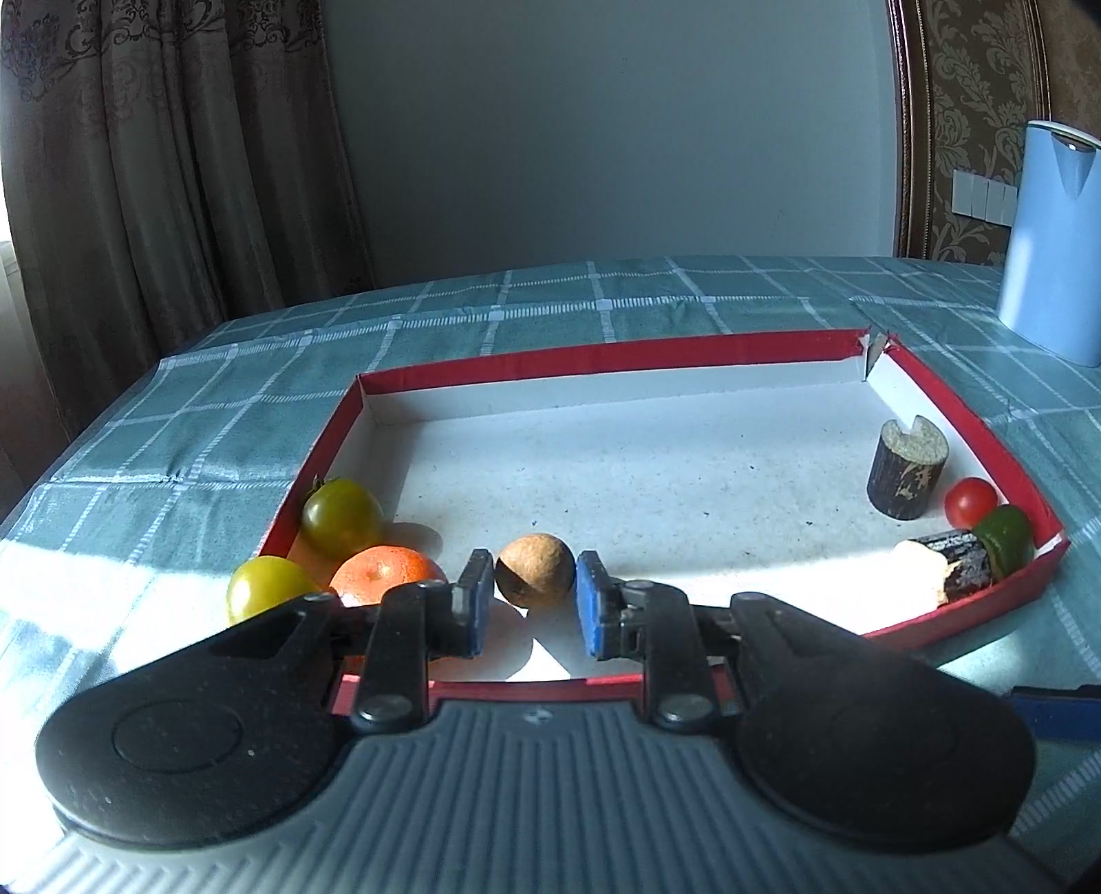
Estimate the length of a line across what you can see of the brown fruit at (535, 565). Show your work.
True size ≈ 2.4 cm
Endpoints: (535, 533), (535, 609)
Size in the image = 609 - 533 = 76 px
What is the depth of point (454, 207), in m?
1.077
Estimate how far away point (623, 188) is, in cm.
96.8
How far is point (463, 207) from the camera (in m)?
1.075
